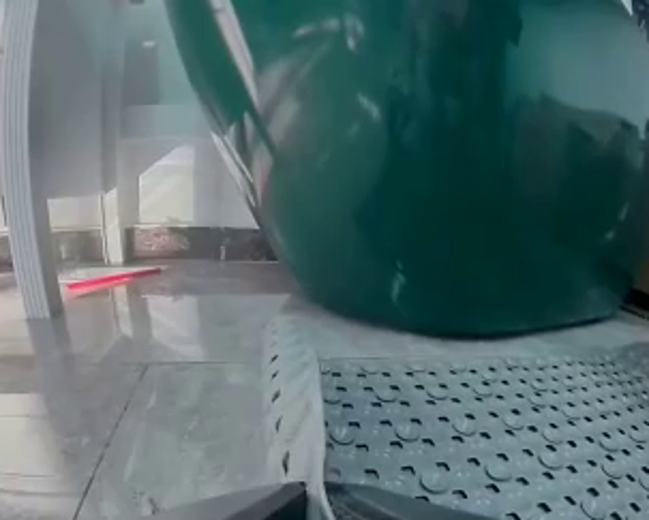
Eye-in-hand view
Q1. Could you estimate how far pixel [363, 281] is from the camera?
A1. 18.0 in

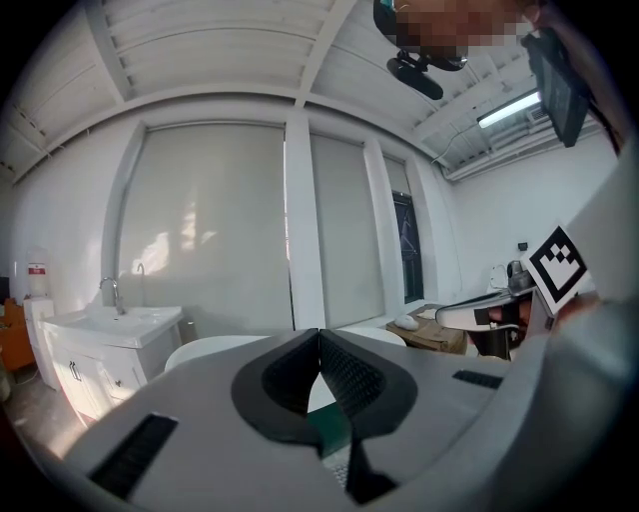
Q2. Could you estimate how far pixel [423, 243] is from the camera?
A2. 78.4 in

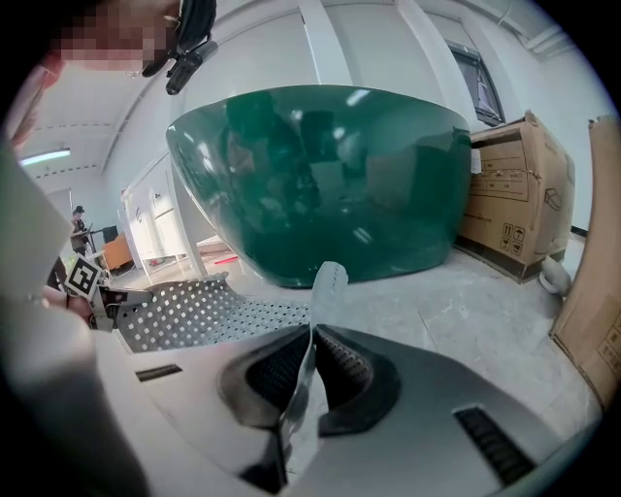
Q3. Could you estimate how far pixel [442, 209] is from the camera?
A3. 14.0 in

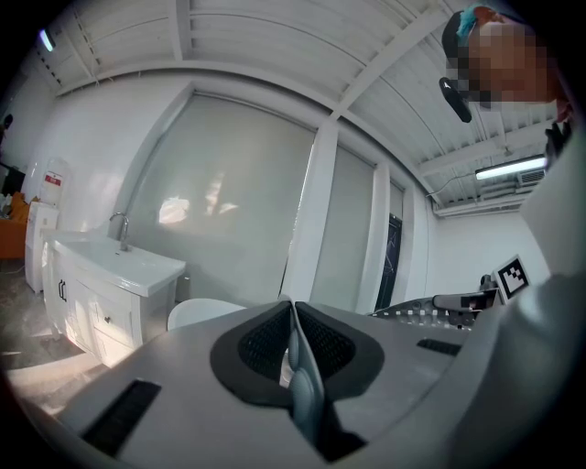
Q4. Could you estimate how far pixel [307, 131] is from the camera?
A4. 56.9 in

